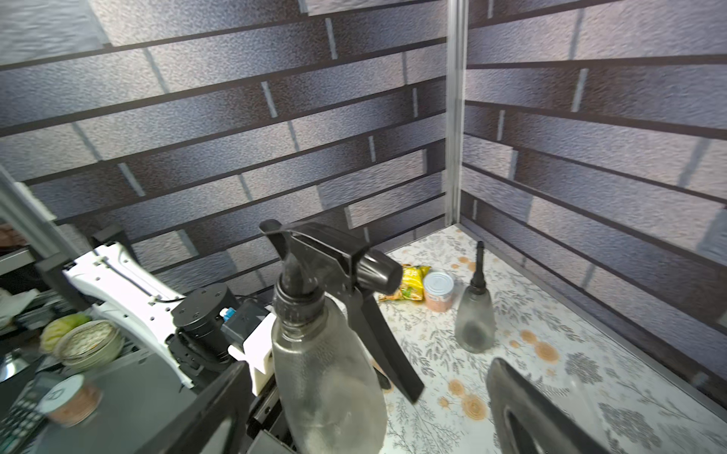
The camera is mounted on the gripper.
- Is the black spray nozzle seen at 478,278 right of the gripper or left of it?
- right
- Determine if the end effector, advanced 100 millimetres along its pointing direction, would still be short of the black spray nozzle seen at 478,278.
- yes
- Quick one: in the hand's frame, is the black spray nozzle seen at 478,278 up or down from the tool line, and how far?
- 204 millimetres down
